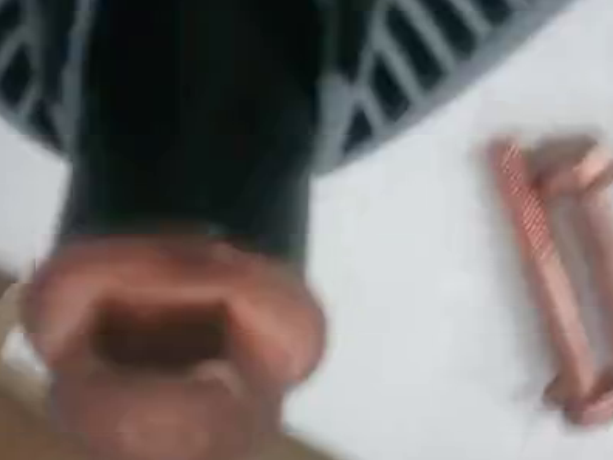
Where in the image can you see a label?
[10,353]

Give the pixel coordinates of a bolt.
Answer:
(545, 268)

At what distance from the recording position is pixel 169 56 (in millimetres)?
111

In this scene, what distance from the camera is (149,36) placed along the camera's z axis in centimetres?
11.4

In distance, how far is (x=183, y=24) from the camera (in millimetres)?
114

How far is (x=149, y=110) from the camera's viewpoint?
4.23 inches

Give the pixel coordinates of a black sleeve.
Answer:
[195, 144]
